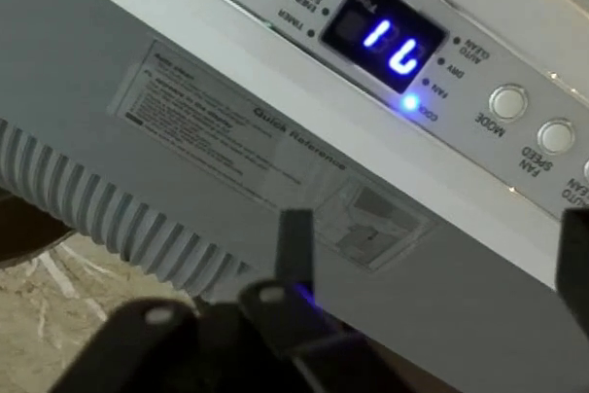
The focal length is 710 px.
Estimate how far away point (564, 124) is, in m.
0.288
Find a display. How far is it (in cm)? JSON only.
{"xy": [382, 35], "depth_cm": 27.7}
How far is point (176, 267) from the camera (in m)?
0.565
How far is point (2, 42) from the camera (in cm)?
32.6
